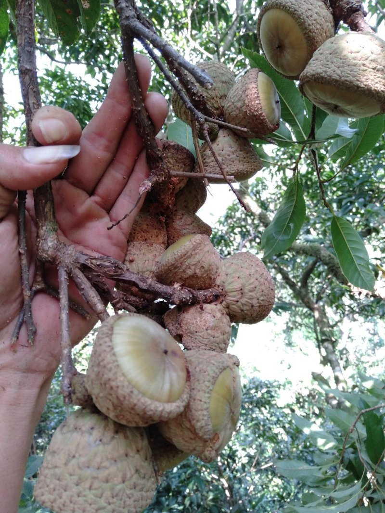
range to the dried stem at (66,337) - 274 mm
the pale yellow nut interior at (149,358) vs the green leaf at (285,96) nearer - the pale yellow nut interior
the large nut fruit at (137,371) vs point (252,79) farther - point (252,79)
